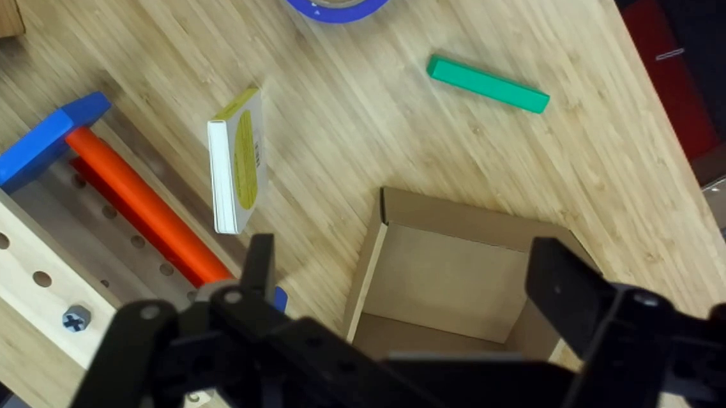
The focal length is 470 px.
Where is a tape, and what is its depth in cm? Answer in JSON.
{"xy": [324, 11], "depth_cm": 34.2}
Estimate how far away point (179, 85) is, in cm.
40.3
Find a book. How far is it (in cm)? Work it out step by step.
Position in the image: (236, 126)
Edge pixels: (233, 101), (243, 229)
Size in pixels = √((243 - 233)² + (229 - 101)²) = 128 px
Real size ≈ 9.7 cm
Depth = focal length × real size / size in pixels = 470 × 9.7 / 128 = 35.6 cm
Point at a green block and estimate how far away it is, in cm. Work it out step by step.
Position in the image: (449, 71)
Edge pixels: (429, 64), (546, 105)
Size in pixels = √((546 - 429)² + (105 - 64)²) = 124 px
Real size ≈ 9.3 cm
Depth = focal length × real size / size in pixels = 470 × 9.3 / 124 = 35.2 cm
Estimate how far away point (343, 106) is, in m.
0.398
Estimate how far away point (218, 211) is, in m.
0.338
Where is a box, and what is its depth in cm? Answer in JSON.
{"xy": [437, 298], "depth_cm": 47.0}
